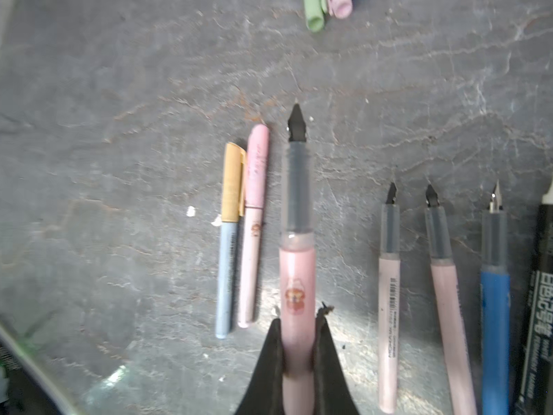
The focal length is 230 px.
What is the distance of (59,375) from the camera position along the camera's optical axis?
0.27m

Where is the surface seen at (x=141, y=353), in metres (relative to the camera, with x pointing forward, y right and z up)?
(0.227, -0.122, -0.124)

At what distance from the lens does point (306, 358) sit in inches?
3.19

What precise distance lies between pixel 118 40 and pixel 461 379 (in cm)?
42.8

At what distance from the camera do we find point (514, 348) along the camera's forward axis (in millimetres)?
116

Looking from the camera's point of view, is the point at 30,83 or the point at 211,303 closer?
the point at 211,303

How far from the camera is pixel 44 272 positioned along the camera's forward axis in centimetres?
30.6

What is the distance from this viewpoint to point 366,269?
151 millimetres

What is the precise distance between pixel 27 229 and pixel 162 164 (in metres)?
0.24

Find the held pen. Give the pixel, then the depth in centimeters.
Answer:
(296, 265), 8.0 centimeters

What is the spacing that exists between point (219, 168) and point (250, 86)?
0.07 m

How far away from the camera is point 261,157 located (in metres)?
0.18

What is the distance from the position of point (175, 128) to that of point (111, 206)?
0.357ft

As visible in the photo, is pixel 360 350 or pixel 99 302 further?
pixel 99 302

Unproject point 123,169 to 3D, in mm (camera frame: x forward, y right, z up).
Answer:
(263, -162, 38)

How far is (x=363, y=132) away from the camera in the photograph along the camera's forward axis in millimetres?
158

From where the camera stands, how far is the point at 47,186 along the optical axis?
321 millimetres
